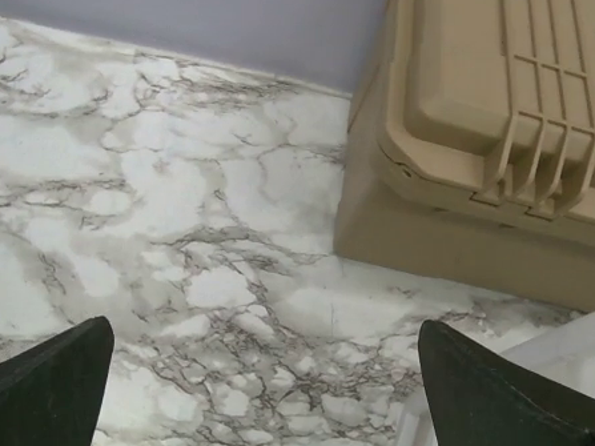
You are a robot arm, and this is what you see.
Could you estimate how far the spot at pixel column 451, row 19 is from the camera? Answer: I'd estimate 344 millimeters.
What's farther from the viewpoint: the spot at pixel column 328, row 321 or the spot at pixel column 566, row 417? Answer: The farther one is the spot at pixel column 328, row 321.
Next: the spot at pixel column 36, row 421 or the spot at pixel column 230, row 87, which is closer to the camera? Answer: The spot at pixel column 36, row 421 is closer.
